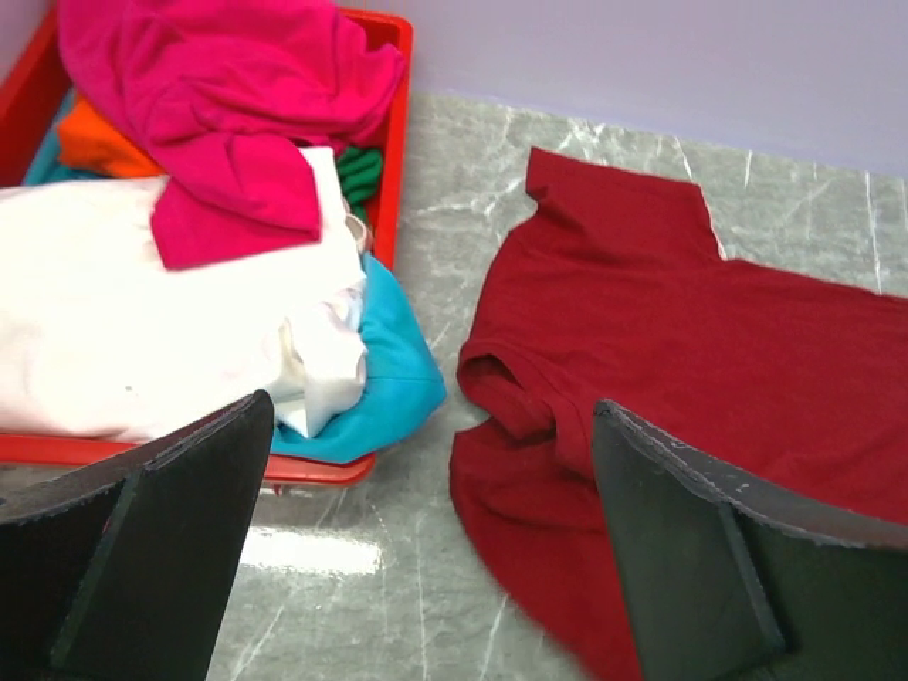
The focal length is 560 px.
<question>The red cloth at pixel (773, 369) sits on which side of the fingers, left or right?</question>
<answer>right</answer>
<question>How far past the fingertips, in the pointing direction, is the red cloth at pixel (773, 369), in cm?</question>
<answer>about 21.0cm</answer>
